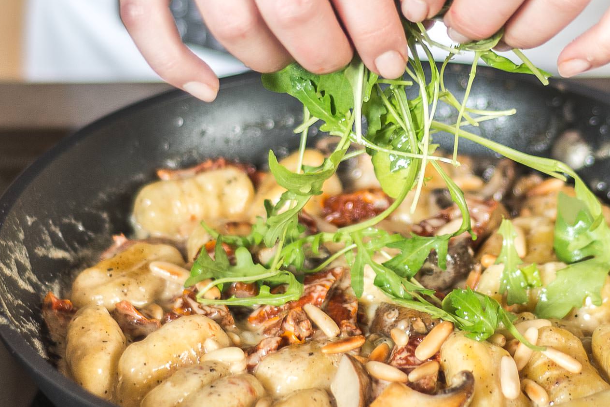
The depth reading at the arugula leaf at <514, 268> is 512 millimetres.
